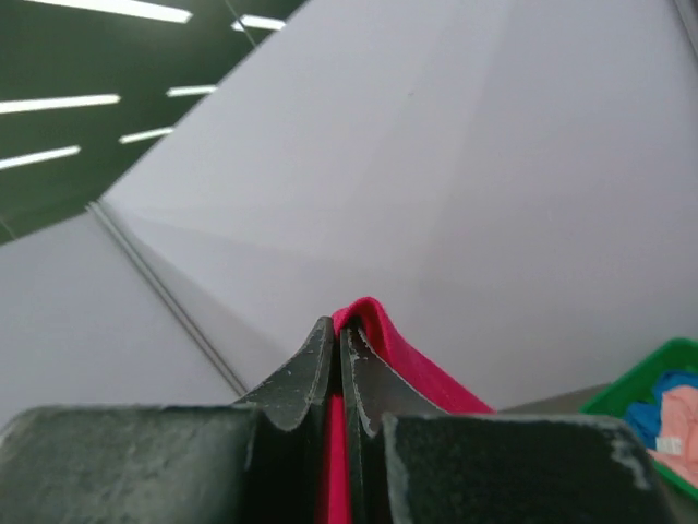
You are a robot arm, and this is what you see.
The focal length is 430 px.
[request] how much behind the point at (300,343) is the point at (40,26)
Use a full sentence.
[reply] Behind the point at (300,343), at a greater camera distance, sits the point at (40,26), by 1.329 metres.
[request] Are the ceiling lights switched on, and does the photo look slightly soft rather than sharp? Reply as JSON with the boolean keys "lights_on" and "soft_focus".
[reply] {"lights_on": true, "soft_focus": true}
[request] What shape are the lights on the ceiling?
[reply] Long, thin strips
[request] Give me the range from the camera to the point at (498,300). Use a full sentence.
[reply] The picture puts the point at (498,300) at a depth of 0.882 metres.
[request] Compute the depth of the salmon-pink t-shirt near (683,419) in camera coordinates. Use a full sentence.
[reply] The salmon-pink t-shirt near (683,419) has a depth from the camera of 0.661 metres.
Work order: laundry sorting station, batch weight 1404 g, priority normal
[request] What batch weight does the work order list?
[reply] 1404 g
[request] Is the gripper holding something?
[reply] Yes, the gripper is holding a piece of fabric.
